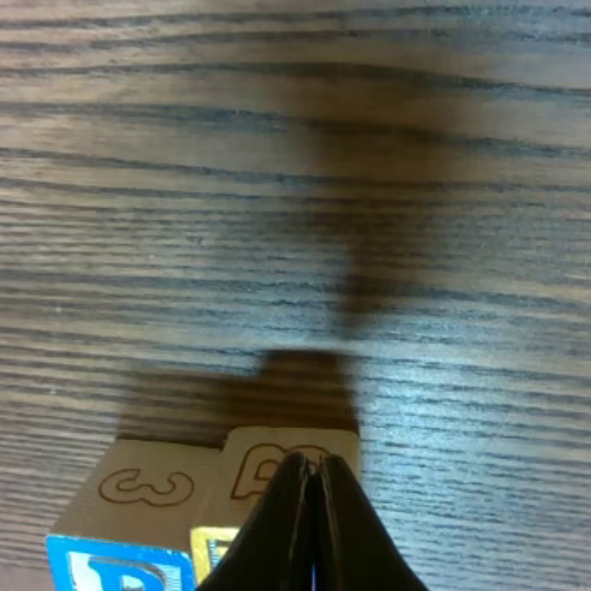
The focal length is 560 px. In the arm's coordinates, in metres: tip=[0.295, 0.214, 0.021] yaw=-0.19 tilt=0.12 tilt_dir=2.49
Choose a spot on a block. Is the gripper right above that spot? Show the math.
Block: pixel (119, 536)
Going straight down, the gripper lands at: (325, 391)
Gap right in the picture ~ -0.037 m
Gap up in the picture ~ -0.018 m
Picture right, in the arm's axes = (cos(yaw), sin(yaw)) = (cos(-0.19), sin(-0.19)) = (0.982, -0.189)
Picture up, in the arm's axes = (-sin(yaw), cos(yaw)) = (0.189, 0.982)
Move = gap right * picture right + gap up * picture up = -0.037 * (0.982, -0.189) + (-0.018) * (0.189, 0.982) = (-0.040, -0.011) m
Goal = tip + move = (0.295, 0.214) + (-0.040, -0.011) = (0.255, 0.203) m
Length of the move = sqrt((-0.040)**2 + (-0.011)**2) = 0.041 m
Lined up (within 0.02 m)? 0.041 >= 0.02, so no
